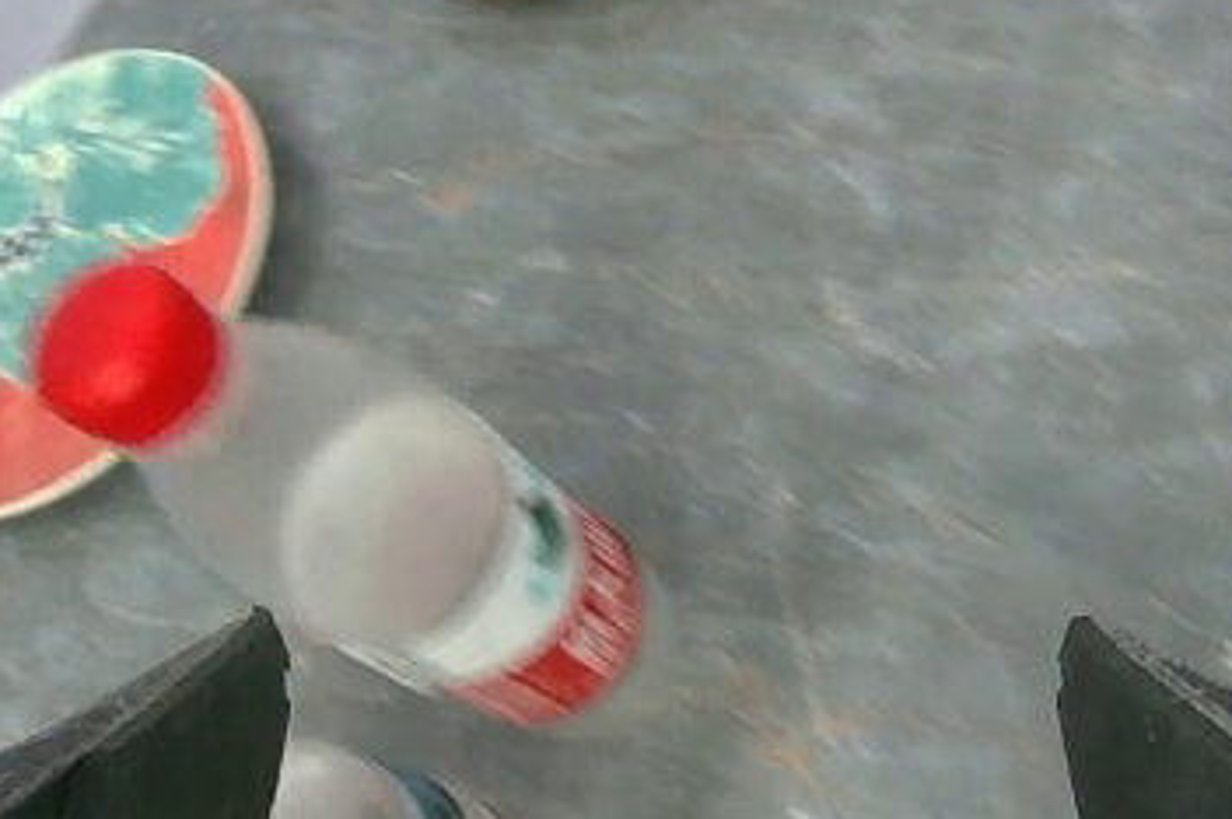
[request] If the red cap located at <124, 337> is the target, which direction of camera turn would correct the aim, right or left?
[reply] left
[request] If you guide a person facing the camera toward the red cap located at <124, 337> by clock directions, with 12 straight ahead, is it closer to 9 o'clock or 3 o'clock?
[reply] 3 o'clock
